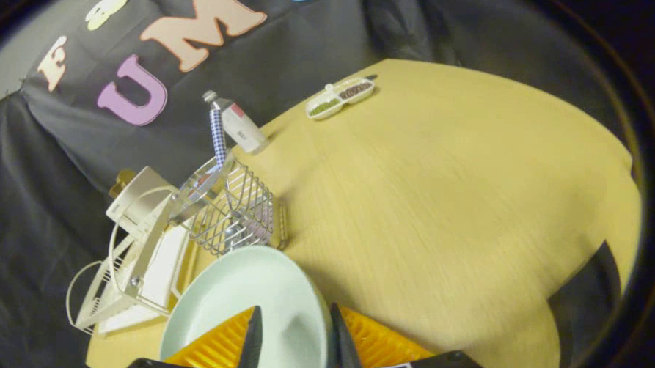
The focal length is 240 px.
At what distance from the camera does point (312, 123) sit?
1.602 feet

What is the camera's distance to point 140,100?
27.59 inches

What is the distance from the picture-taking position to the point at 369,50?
0.662m

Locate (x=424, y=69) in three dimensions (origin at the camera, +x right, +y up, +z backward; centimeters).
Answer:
(23.2, 31.5, -47.1)

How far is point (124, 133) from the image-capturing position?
756mm

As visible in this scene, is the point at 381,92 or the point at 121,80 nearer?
the point at 381,92

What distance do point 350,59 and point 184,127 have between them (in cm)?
69.0

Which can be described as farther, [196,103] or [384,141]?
[196,103]

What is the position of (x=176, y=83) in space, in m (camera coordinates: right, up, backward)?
(-0.542, 0.465, -0.706)

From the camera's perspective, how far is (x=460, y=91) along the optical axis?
1.021 ft

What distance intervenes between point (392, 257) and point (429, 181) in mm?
85

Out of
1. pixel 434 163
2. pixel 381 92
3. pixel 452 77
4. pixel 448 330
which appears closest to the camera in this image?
pixel 448 330

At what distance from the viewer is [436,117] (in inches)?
10.92

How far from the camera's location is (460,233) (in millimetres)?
142

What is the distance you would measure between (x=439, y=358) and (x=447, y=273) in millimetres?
72

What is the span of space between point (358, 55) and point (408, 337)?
82.4 cm

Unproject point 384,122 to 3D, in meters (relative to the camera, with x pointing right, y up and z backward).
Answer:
(0.082, 0.101, -0.327)

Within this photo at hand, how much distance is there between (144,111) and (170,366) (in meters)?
1.062

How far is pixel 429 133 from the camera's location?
0.254m

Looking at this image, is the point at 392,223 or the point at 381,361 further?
the point at 392,223

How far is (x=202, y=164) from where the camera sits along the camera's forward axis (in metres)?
0.935

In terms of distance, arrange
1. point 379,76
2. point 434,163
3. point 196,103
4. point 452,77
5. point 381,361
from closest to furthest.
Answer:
point 381,361 → point 434,163 → point 452,77 → point 379,76 → point 196,103

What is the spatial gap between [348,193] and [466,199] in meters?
0.114
